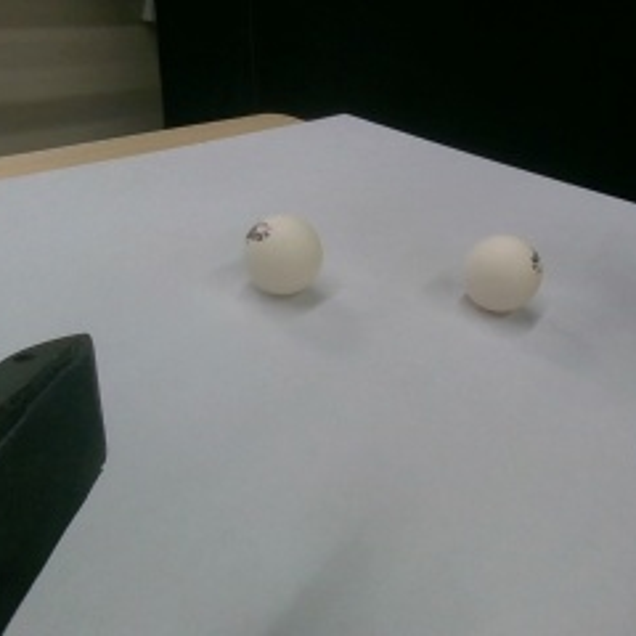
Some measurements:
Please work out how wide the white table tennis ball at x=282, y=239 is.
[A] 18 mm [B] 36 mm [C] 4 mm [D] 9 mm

[B]

